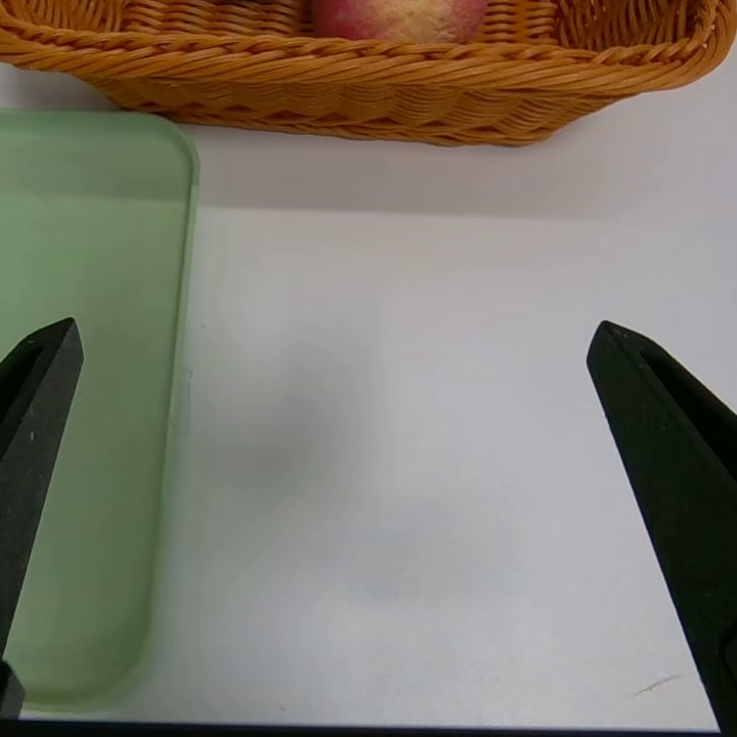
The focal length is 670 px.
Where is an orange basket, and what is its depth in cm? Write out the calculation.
Position in the image: (213, 62)
Opposite edges: (61, 72), (707, 72)
Apparent size = 707 - 61 = 646 px
Actual size ≈ 24.7 cm
Depth = focal length · actual size / apparent size = 670 · 24.7 / 646 = 25.6 cm
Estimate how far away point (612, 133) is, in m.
0.351
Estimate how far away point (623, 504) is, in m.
0.285
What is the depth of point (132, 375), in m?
0.306
